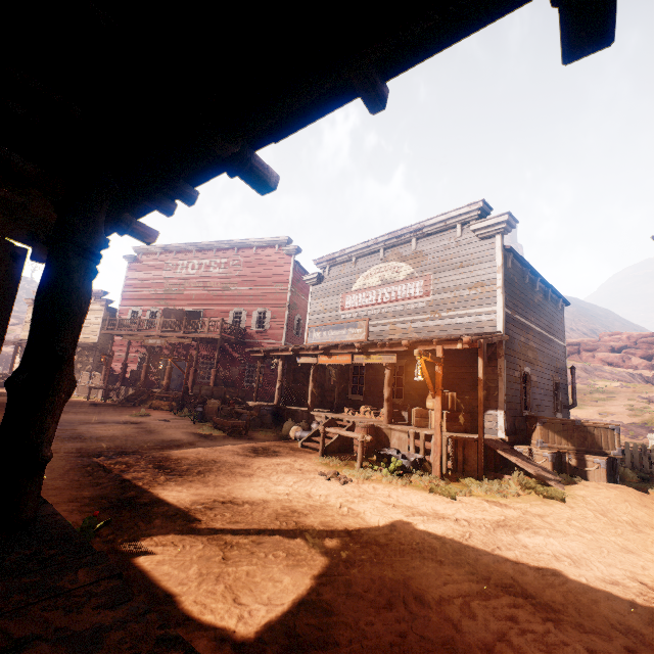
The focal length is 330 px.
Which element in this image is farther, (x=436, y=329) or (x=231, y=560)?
(x=436, y=329)

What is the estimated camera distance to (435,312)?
40.3ft

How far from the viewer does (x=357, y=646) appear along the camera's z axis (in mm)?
2582

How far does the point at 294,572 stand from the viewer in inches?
140

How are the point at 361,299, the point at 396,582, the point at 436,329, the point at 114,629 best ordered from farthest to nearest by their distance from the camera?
1. the point at 361,299
2. the point at 436,329
3. the point at 396,582
4. the point at 114,629

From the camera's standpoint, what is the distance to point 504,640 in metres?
2.81

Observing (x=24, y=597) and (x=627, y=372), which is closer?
(x=24, y=597)

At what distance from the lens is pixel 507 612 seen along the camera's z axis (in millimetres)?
3150

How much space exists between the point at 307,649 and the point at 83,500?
437 cm

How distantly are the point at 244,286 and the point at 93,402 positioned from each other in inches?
481

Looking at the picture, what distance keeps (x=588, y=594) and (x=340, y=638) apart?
118 inches

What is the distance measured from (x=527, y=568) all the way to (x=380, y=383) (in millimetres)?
9462

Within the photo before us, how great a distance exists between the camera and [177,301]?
1045 inches

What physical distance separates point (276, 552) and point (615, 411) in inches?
1478

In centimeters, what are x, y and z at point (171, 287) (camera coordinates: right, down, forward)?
(-1291, -326, 2709)

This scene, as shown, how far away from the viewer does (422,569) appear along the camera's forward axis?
385 cm

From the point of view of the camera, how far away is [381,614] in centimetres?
299

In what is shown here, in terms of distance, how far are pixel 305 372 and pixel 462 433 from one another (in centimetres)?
914

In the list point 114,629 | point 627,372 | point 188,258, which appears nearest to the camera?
point 114,629

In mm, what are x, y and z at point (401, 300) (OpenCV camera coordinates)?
(3078, -1083, 13586)

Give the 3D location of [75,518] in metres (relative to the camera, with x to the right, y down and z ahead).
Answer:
(-3.36, 2.56, 4.36)

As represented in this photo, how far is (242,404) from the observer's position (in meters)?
17.8

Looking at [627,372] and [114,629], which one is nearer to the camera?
[114,629]
